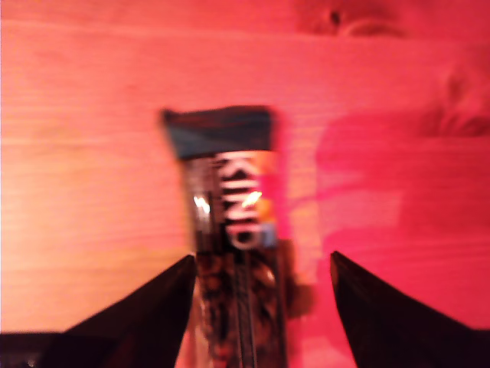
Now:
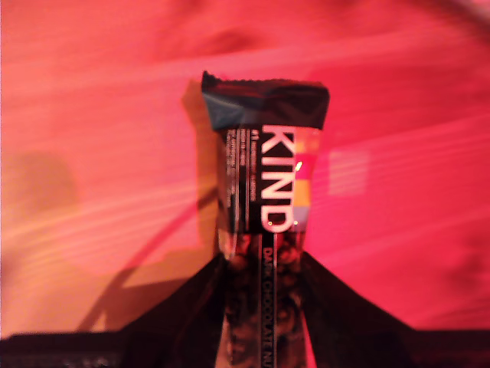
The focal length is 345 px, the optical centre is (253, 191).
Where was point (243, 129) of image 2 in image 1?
moved
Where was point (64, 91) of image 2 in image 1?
[364, 149]
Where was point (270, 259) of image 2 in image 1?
moved
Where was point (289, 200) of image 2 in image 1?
moved
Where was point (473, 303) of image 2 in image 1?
out of view
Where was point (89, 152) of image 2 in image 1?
[372, 199]
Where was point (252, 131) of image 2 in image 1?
moved
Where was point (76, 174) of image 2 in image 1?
[359, 214]
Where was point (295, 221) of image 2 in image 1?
moved
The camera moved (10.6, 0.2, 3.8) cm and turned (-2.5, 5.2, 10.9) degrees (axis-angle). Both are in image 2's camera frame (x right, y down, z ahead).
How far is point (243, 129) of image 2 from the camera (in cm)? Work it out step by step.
Match in image 1: it moved, so can't triangulate
Estimated depth ≈ 12.1 cm
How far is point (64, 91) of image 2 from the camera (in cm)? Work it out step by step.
Match in image 1: (364, 149)
Lens distortion: small
With the camera's turn undone = (364, 149) rotated by (2.5, -5.2, -10.9) degrees = (320, 118)
Disparity in x = 320 - 64 = 256 px
Pixels from centre = 320 - 253 = 67 px
Depth = (focal length × move right - pixels from centre × move ahead) / disparity = (345 × 10.6 - 67 × 3.8) / 256 = (3657 - 254.6) / 256 = 3402.4 / 256 = 13.3 cm
